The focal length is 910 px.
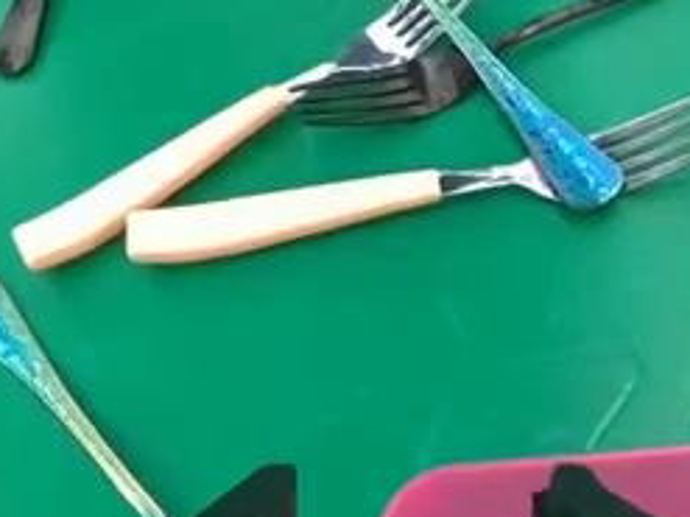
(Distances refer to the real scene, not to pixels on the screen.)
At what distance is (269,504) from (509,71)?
0.853 ft

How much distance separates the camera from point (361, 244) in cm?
31.3

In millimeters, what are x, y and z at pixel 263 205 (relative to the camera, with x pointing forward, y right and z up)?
(313, -28, 17)

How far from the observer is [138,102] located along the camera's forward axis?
0.37 m

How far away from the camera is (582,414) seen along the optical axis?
0.881 ft

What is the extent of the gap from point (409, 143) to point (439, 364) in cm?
8.5

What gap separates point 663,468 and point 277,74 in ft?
0.71

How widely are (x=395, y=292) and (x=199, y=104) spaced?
117 mm

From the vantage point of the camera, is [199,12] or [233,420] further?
[199,12]

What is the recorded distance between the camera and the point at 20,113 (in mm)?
380

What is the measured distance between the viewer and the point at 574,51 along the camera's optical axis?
33.0 centimetres

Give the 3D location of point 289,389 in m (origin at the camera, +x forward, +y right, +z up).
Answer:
(0.294, -0.018, -0.043)

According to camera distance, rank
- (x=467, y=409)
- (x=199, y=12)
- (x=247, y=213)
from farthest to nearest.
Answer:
(x=199, y=12) > (x=247, y=213) > (x=467, y=409)

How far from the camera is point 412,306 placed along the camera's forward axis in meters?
0.30

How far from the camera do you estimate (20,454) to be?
1.002ft

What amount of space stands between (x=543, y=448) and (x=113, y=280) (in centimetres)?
16.4

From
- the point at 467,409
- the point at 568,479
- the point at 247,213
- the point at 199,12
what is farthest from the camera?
the point at 199,12

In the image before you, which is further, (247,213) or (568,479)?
(247,213)

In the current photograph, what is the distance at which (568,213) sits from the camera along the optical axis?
0.30m

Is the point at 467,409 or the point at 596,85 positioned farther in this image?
the point at 596,85

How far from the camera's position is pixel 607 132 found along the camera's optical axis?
1.020 feet

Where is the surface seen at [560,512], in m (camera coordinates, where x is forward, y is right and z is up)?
(0.091, 0.022, -0.026)

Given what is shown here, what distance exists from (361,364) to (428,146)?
0.275ft
